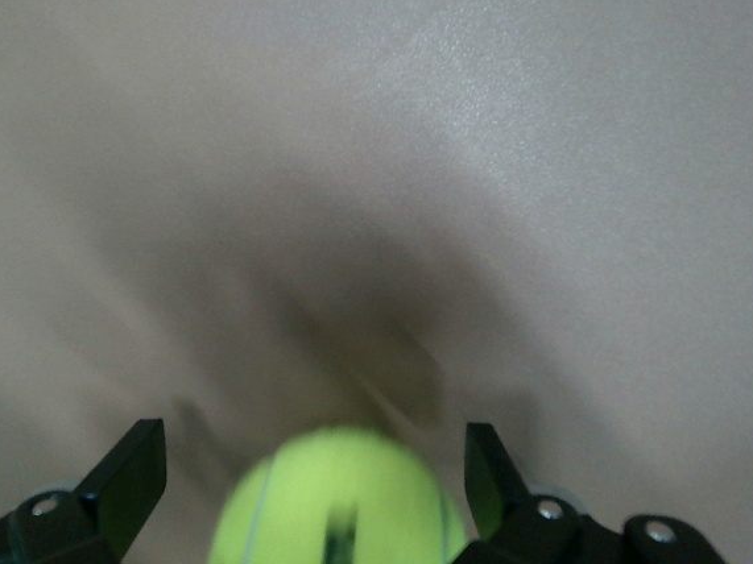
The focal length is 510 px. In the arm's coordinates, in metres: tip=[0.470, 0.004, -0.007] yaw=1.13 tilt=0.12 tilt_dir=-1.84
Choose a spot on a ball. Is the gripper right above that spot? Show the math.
Ball: pixel (338, 505)
Spot straight below the gripper: (320, 435)
Error right in the picture ≈ 0.012 m
Error up in the picture ≈ 0.007 m, ignoring height (the point only appears below the landing spot because of the viewpoint)
Picture right, in the arm's axes = (cos(yaw), sin(yaw)) = (cos(1.13), sin(1.13)) = (0.427, 0.904)
Picture up, in the arm's axes = (-sin(yaw), cos(yaw)) = (-0.904, 0.427)
Move = error right × picture right + error up × picture up = 0.012 × (0.427, 0.904) + 0.007 × (-0.904, 0.427) = (-0.001, 0.014) m
Goal = tip + move = (0.470, 0.004) + (-0.001, 0.014) = (0.469, 0.018) m
Length of the move = √((-0.001)² + 0.014²) = 0.014 m
Lined up (within 0.02 m)? 0.014 < 0.02, so yes
